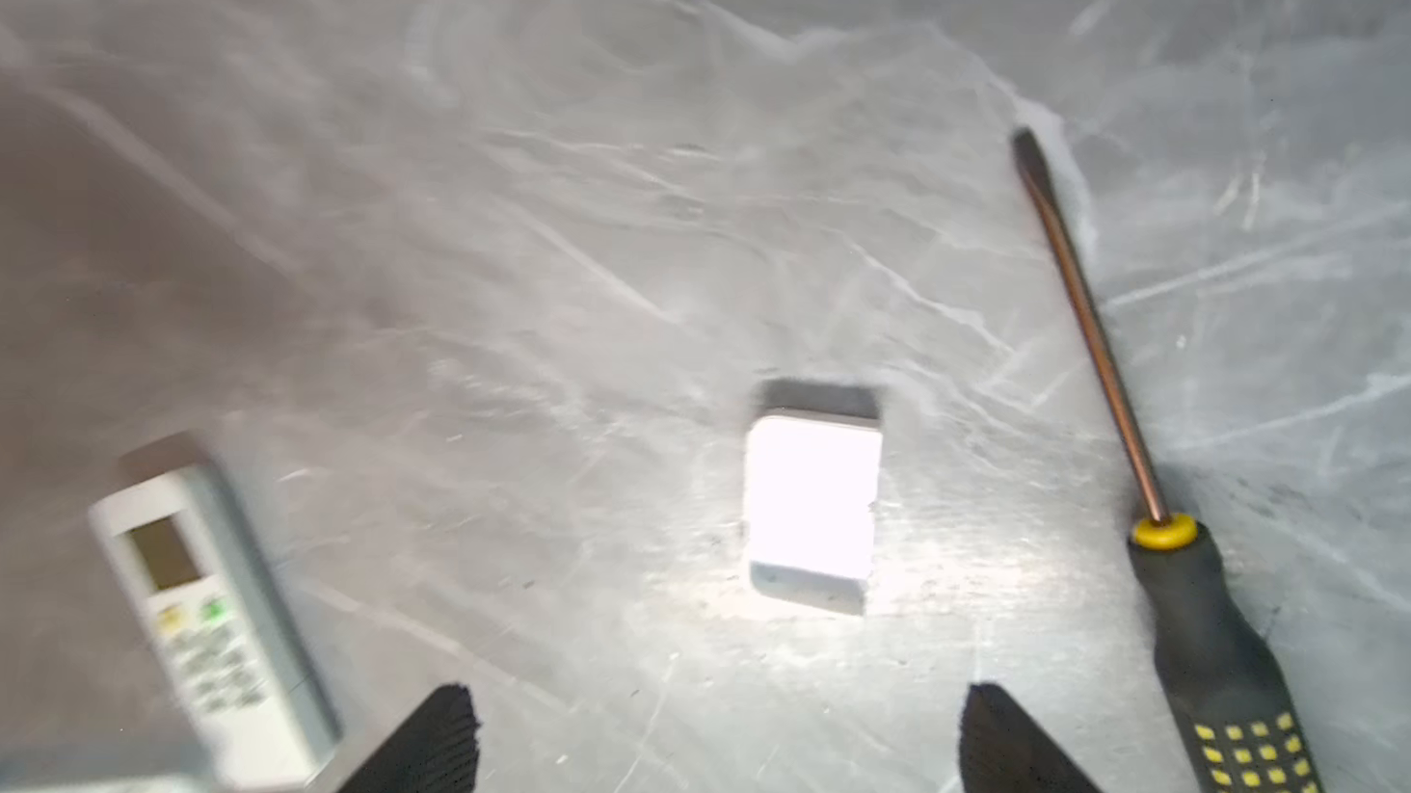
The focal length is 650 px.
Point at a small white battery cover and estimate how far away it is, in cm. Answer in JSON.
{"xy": [811, 504], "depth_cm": 19.3}
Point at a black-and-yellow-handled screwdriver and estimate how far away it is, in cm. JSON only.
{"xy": [1213, 639], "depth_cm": 15.7}
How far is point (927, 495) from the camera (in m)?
0.186
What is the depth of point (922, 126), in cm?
16.6
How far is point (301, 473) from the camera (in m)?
0.252
